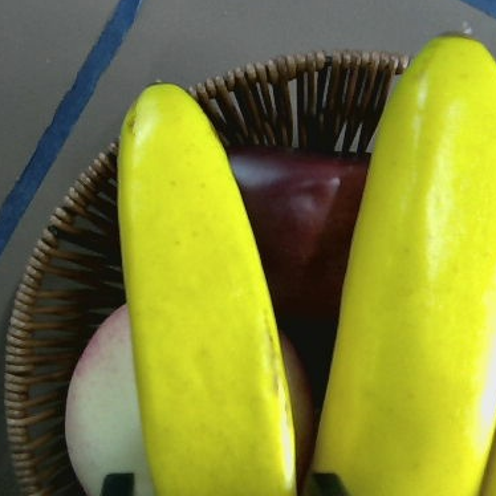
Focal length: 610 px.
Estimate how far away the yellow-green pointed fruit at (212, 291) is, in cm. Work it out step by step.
Actual size ≈ 3.5 cm
Edge pixels: (128, 301), (265, 285)
Apparent size = √((265 − 128)² + (301 − 285)²) = 138 px
Distance from the camera = focal length × actual size ÷ apparent size = 610 × 3.5 ÷ 138 = 15.5 cm
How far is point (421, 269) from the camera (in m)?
0.150
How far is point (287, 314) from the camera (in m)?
0.193
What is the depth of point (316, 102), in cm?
22.0
